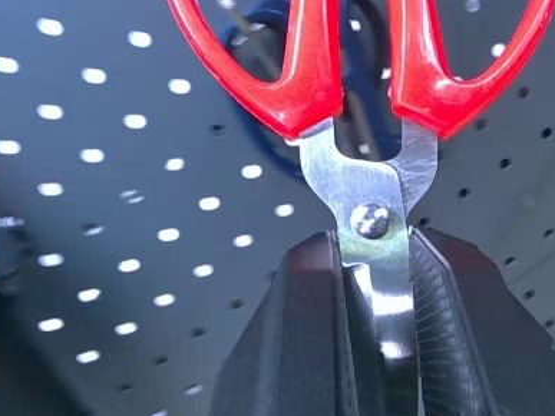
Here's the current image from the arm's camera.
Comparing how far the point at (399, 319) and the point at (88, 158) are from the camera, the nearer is the point at (399, 319).
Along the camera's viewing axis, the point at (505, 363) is 6.4 centimetres out.
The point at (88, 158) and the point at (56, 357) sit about 9.8 centimetres from each other.
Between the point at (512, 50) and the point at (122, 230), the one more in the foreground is the point at (512, 50).
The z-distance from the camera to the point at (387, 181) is 9.8 centimetres.
